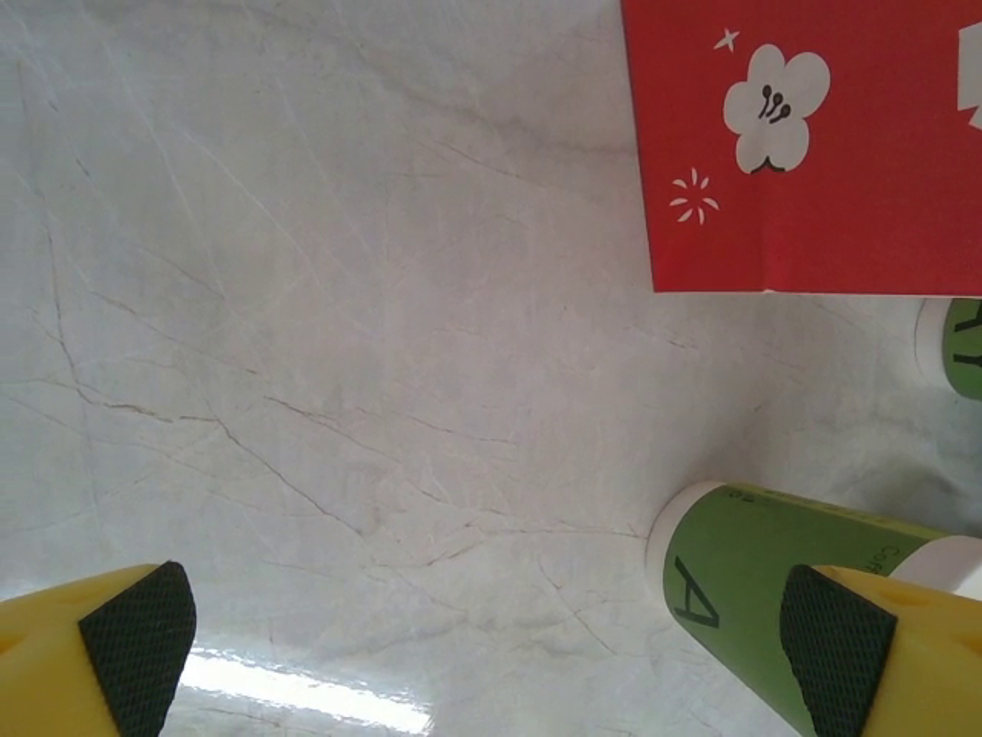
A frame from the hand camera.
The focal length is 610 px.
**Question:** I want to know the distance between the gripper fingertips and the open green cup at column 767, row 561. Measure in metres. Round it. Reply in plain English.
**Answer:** The distance separating the open green cup at column 767, row 561 from the fingertips is 0.14 meters.

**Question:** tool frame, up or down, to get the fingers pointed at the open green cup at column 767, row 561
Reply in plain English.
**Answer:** In the gripper frame, pointing straight at the open green cup at column 767, row 561 requires the gripper to move down.

